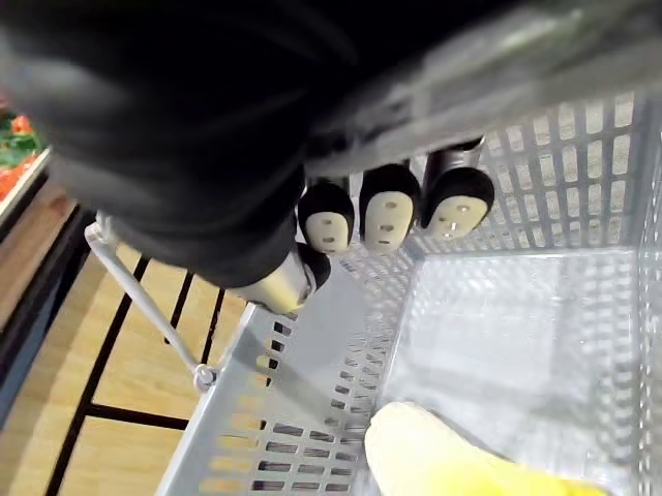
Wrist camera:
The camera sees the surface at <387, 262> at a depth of 0.325 meters.
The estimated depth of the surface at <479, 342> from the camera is 0.296 meters.
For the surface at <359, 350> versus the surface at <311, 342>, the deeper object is the surface at <359, 350>.
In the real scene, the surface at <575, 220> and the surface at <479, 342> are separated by 0.132 meters, point to point.
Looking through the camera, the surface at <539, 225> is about 0.275 meters away.
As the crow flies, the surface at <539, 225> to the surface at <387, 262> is 0.137 meters.
